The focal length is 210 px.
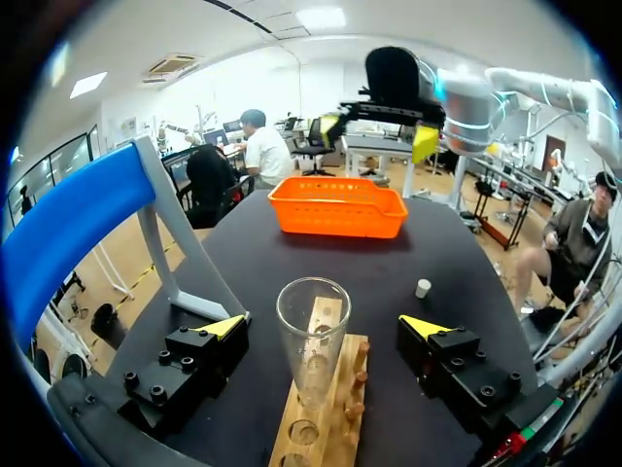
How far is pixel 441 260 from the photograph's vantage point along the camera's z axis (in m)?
0.378

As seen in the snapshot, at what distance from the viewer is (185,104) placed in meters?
3.571

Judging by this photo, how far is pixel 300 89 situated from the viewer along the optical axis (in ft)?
12.966

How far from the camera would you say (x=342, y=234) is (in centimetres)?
45.1

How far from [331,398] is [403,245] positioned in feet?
1.115

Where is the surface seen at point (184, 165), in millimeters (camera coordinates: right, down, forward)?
(-2987, -1692, 3553)

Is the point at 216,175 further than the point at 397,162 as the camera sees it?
No

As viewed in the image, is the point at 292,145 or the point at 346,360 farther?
the point at 292,145

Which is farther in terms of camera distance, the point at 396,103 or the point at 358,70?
the point at 358,70

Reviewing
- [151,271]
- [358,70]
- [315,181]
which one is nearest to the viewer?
[315,181]

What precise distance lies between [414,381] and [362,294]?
0.163m

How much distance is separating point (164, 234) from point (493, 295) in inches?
109.49

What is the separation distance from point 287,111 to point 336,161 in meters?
2.104

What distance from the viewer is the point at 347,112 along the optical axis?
208 millimetres

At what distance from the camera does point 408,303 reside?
0.299 metres

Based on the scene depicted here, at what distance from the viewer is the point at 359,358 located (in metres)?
0.183

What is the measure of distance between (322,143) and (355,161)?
55.11 inches

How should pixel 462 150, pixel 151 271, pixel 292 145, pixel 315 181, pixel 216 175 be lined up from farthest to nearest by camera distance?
pixel 292 145 > pixel 151 271 > pixel 216 175 > pixel 315 181 > pixel 462 150

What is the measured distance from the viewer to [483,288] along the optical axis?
30.2cm

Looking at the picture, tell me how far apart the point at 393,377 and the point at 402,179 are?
348.9 cm

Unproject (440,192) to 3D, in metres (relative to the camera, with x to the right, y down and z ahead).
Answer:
(1.921, -0.822, 2.847)

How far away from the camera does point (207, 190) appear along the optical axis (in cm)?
109.0

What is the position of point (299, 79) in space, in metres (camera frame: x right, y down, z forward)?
(-0.511, -3.958, 3.805)
